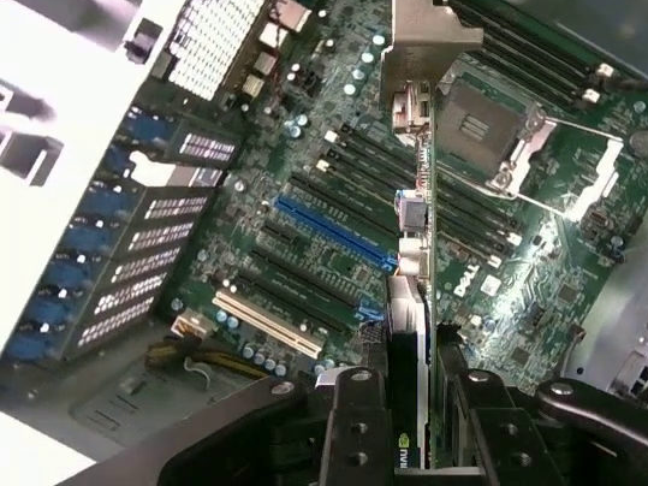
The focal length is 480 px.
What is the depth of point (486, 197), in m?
0.348
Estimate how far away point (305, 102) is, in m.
0.346
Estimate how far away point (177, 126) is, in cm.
23.9
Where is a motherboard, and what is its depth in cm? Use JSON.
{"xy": [286, 266], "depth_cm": 34.7}
